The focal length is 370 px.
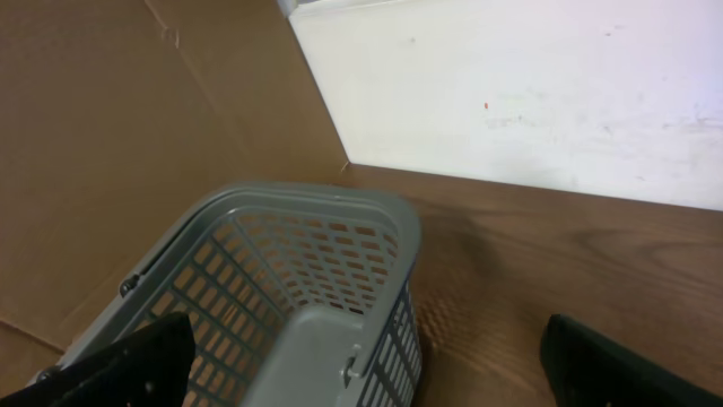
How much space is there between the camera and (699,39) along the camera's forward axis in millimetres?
412

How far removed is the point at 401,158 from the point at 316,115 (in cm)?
20.2

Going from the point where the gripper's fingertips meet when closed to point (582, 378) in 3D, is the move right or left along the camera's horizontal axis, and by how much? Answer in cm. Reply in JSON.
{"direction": "right", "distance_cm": 4.8}

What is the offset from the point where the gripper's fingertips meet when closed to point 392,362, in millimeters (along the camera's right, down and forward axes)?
(27, 110, 237)

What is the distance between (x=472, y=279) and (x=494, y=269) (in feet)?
0.124

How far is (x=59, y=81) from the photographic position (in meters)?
0.412

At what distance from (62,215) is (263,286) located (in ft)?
0.857

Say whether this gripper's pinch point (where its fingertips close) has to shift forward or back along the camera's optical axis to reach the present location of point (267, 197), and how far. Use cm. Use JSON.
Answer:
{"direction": "forward", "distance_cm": 33.2}

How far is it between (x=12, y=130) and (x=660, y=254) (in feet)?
2.689

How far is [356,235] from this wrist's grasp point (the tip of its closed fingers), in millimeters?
304

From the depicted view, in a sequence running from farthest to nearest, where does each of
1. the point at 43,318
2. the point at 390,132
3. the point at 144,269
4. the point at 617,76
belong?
the point at 390,132, the point at 617,76, the point at 43,318, the point at 144,269

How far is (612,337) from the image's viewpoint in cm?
46.1

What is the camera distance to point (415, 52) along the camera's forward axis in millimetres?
598

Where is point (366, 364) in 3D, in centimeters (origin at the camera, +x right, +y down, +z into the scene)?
(0.2, 11.1, 25.2)

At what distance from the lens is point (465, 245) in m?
0.628

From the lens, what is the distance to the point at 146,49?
0.481 metres

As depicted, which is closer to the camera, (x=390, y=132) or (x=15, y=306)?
(x=15, y=306)

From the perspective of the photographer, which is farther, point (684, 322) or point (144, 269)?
point (684, 322)

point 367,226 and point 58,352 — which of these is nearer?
point 367,226

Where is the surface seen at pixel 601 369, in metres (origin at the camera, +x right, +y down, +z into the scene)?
(0.046, 0.032, 0.071)

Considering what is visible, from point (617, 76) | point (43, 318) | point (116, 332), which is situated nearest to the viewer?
point (116, 332)

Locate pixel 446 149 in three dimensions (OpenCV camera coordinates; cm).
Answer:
(16.1, -10.5, 71.4)

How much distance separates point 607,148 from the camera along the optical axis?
0.554 metres

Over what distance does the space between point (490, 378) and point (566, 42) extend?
450 mm

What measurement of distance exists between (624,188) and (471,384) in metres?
0.397

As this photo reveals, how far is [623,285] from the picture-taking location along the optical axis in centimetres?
50.3

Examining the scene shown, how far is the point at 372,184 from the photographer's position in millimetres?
817
